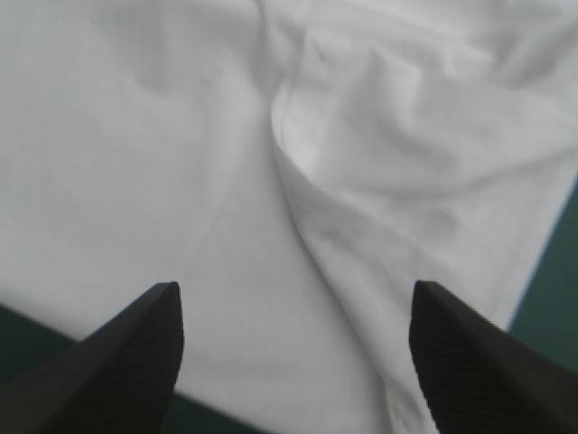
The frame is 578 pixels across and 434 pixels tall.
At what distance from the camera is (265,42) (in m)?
0.225

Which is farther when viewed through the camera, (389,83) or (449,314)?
(389,83)

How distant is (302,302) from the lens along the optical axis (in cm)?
22.7

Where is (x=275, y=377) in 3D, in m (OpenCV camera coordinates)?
(-0.006, 0.094, 0.232)

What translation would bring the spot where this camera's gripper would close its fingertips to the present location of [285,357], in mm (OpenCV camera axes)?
(-2, 51, 108)

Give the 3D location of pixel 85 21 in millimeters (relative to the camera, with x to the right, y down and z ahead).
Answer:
(-108, -93, 240)

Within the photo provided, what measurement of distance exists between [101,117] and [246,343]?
0.142 m

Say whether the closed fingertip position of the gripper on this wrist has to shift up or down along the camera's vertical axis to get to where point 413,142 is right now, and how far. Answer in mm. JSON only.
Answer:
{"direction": "up", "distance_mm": 58}

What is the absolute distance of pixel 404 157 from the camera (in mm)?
215

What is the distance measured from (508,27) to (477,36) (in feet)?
0.046

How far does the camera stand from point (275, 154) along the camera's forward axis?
225 millimetres

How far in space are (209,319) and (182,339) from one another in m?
0.116

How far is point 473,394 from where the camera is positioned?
8.5 cm

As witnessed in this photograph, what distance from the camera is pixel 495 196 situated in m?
0.209

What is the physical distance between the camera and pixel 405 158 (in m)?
0.215

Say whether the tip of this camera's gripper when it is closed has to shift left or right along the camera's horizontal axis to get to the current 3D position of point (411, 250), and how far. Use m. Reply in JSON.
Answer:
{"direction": "right", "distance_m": 0.058}

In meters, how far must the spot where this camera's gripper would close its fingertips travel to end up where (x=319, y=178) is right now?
0.109

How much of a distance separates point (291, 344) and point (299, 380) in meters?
0.019

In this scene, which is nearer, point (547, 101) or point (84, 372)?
point (84, 372)

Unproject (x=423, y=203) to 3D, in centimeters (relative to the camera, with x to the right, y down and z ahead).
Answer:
(6.5, 0.4, 21.5)

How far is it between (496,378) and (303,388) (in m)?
0.170

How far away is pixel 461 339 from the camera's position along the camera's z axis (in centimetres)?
9.0

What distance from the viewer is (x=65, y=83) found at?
9.55 inches

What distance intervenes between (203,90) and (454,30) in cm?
12.5

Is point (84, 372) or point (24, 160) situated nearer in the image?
point (84, 372)
